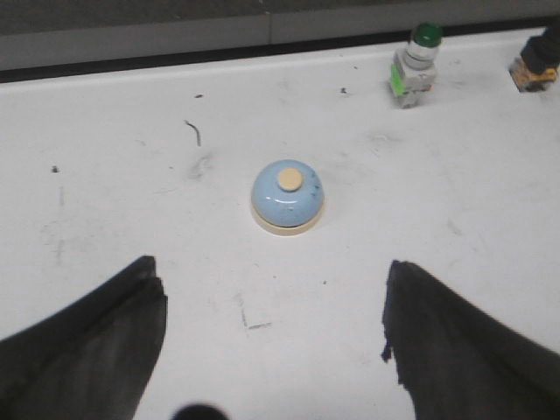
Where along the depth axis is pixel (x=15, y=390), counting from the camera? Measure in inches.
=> The z-distance from the camera to pixel (x=15, y=390) is 2.5 in.
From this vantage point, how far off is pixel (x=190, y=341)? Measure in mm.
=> The depth of pixel (x=190, y=341) is 315 mm.
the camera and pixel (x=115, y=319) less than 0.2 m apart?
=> yes
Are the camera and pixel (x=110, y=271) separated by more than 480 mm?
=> no
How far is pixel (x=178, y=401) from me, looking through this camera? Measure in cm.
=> Pixel (x=178, y=401) lies at roughly 29.6 cm from the camera.
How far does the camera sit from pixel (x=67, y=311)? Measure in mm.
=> The estimated depth of pixel (x=67, y=311) from the camera is 84 mm.
